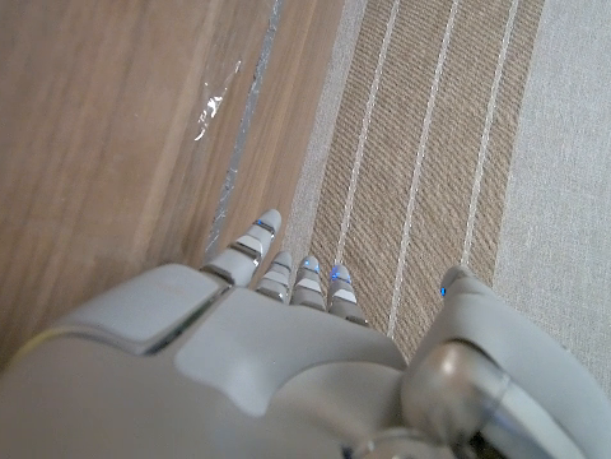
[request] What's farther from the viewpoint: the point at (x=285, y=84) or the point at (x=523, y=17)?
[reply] point at (x=523, y=17)
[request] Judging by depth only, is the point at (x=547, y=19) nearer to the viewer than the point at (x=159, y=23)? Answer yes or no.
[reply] No
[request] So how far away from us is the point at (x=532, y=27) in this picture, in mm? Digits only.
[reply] 479
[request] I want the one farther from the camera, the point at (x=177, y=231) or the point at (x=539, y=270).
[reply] point at (x=539, y=270)
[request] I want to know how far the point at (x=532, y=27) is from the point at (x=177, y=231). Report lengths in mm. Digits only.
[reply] 664
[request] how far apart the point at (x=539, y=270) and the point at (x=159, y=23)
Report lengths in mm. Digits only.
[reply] 560
